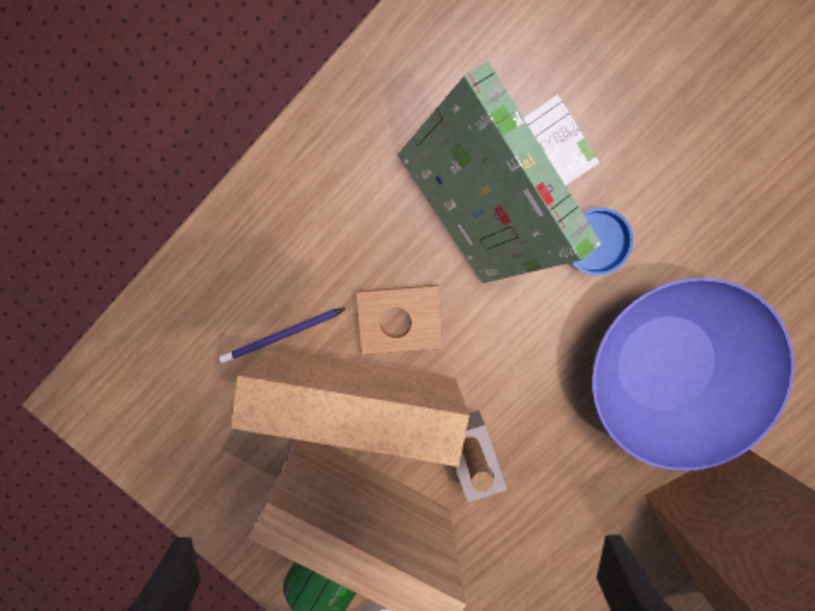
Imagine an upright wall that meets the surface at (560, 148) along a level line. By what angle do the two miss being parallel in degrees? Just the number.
90

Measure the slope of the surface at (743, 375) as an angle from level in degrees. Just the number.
41

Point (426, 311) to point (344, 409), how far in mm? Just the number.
114

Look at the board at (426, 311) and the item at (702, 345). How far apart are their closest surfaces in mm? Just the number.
121

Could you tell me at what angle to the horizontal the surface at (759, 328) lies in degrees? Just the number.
52

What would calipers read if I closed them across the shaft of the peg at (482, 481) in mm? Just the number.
15

